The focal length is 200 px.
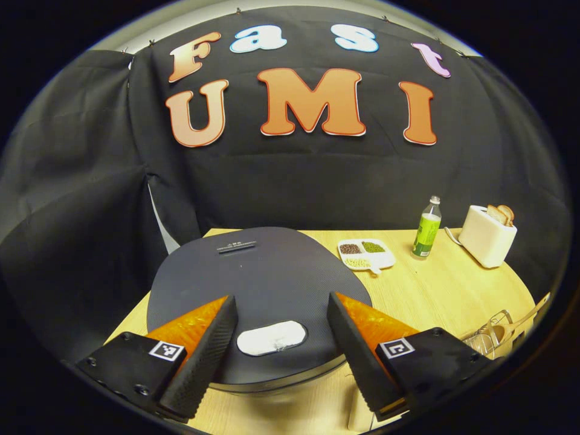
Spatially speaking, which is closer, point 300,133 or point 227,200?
point 300,133

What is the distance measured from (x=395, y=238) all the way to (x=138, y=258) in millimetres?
1152

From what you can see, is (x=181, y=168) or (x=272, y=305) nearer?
(x=272, y=305)

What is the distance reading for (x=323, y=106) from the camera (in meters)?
0.566

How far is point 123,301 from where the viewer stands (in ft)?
1.882

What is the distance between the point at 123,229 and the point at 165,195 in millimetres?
316

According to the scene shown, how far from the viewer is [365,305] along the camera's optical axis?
0.119 metres

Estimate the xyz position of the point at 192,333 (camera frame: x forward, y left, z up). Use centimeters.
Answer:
(8.2, 5.5, -7.7)

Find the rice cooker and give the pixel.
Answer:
(256, 290)

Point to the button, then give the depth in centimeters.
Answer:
[272,337], 12.2 centimeters

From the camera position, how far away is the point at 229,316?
12.2 centimetres

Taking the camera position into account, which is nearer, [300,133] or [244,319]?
[244,319]

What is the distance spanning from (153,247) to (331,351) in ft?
3.480

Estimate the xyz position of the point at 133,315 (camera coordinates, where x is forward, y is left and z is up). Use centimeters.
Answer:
(29.8, 38.1, -27.7)

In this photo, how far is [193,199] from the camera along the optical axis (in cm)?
89.8

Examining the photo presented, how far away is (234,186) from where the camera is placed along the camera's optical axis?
0.773 m

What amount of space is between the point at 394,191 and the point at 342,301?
68.2 cm

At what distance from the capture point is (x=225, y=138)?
26.45 inches

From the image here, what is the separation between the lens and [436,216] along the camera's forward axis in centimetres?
44.2
